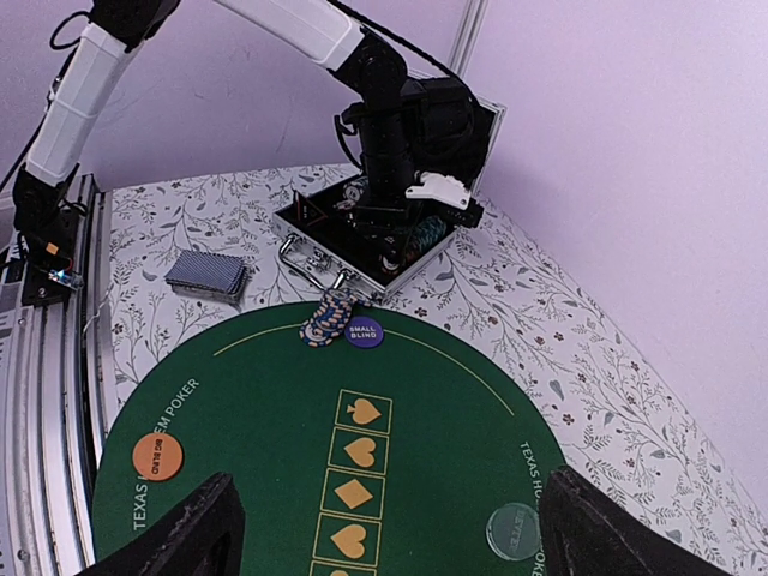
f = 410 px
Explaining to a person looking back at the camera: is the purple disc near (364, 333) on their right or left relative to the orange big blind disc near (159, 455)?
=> left
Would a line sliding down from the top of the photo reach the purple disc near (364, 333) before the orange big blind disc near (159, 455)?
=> yes
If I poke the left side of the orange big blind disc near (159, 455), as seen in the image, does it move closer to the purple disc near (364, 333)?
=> yes
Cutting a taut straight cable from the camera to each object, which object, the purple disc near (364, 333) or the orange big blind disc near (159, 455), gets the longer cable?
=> the purple disc
